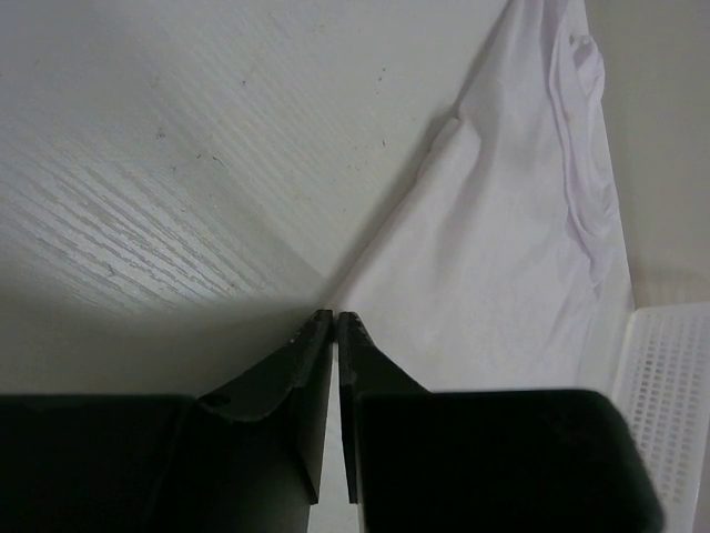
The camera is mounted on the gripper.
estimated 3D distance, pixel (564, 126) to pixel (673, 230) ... 0.365 meters
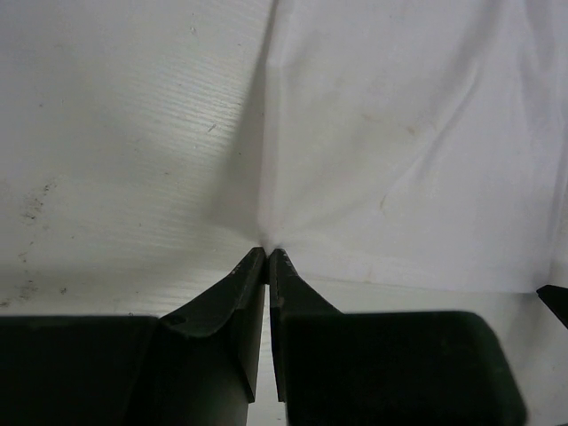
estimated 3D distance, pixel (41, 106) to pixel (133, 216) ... 0.058 meters
